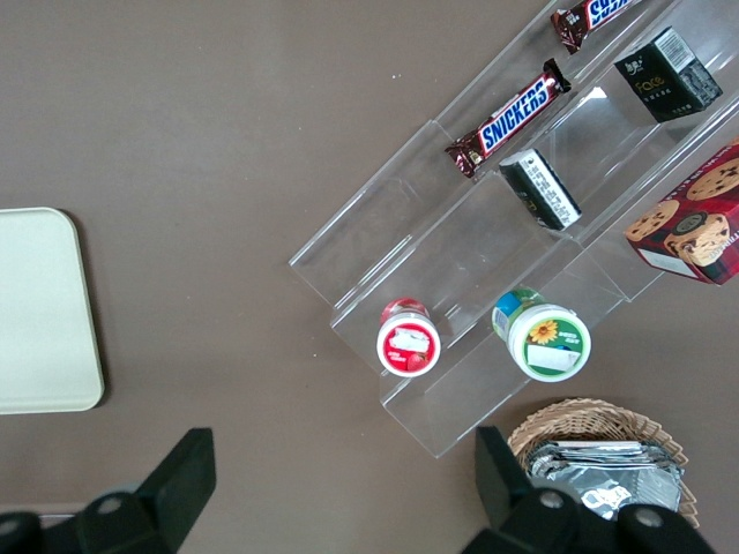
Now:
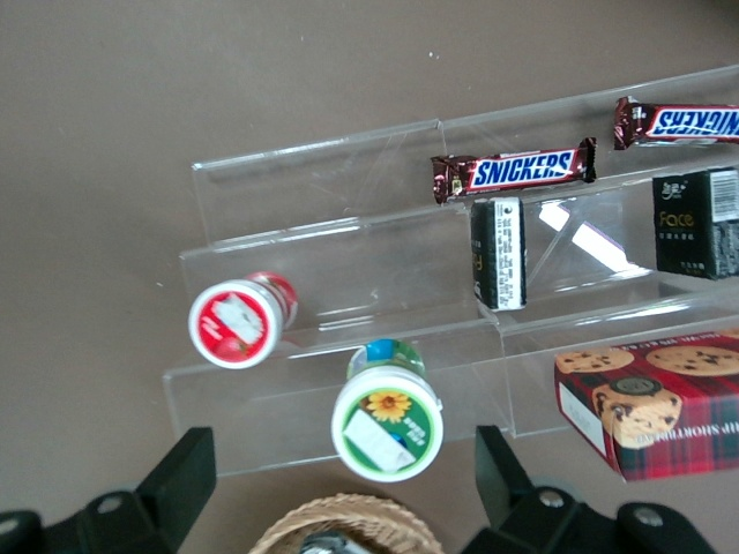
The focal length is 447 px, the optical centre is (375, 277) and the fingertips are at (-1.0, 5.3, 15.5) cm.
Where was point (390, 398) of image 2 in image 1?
[543, 327]
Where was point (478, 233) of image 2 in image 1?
[520, 187]
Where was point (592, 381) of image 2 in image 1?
[660, 236]
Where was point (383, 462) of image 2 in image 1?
[562, 366]
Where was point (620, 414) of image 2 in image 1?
[690, 248]
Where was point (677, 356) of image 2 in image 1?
[707, 183]
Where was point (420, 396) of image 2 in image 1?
[559, 315]
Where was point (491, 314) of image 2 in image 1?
[562, 233]
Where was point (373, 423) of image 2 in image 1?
[541, 347]
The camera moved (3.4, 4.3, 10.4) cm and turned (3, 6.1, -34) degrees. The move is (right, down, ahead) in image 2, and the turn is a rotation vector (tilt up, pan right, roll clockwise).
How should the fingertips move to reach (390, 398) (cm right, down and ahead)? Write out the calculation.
Match in image 1: (543, 327)
Lens distortion: small
With the camera's turn undone = (543, 327) rotated by (-3, -6.1, 34) degrees = (433, 419)
Disparity in x = 433 − 390 = 43 px
Pixels from centre = 433 − 375 = 58 px
Depth = (focal length × move right − pixels from centre × move ahead) / disparity = (447 × 3.4 − 58 × 10.4) / 43 = (1519.8 − 603.2) / 43 = 916.6 / 43 = 21.3 cm
Right of the camera = (x − centre x) × depth / focal length = (390 − 375) × 21.3 / 447 = 0.7 cm
Down from the camera = (y − centre y) × depth / focal length = (398 − 277) × 21.3 / 447 = 5.8 cm
Offset = (right, down, depth) − fingertips = (0.7, 5.8, 21.3) − (-1.0, 5.3, 15.5) = (1.7, 0.5, 5.8) cm
Is that point where the fingertips would close? no
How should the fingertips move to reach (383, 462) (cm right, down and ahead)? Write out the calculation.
Match in image 1: (562, 366)
Lens distortion: small
With the camera's turn undone = (562, 366) rotated by (-3, -6.1, 34) degrees = (427, 461)
Disparity in x = 427 − 383 = 44 px
Pixels from centre = 427 − 375 = 52 px
Depth = (focal length × move right − pixels from centre × move ahead) / disparity = (447 × 3.4 − 52 × 10.4) / 44 = (1519.8 − 540.8) / 44 = 979 / 44 = 22.2 cm
Right of the camera = (x − centre x) × depth / focal length = (383 − 375) × 22.2 / 447 = 0.4 cm
Down from the camera = (y − centre y) × depth / focal length = (462 − 277) × 22.2 / 447 = 9.2 cm
Offset = (right, down, depth) − fingertips = (0.4, 9.2, 22.2) − (-1.0, 5.3, 15.5) = (1.4, 3.9, 6.7) cm
Is that point where the fingertips would close? no
